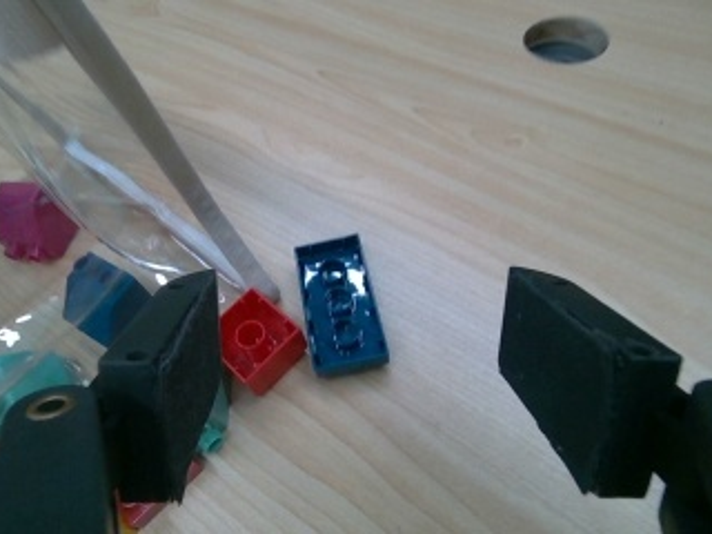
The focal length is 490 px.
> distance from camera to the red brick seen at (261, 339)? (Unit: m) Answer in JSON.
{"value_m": 0.20}
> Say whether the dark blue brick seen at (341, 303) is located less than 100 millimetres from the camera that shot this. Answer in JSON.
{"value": false}
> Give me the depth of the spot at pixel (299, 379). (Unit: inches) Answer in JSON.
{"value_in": 8}
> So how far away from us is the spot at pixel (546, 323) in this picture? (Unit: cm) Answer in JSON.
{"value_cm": 9}
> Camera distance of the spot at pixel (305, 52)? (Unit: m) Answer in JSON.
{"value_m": 0.34}
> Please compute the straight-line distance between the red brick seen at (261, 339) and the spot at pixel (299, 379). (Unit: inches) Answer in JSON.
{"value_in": 1}
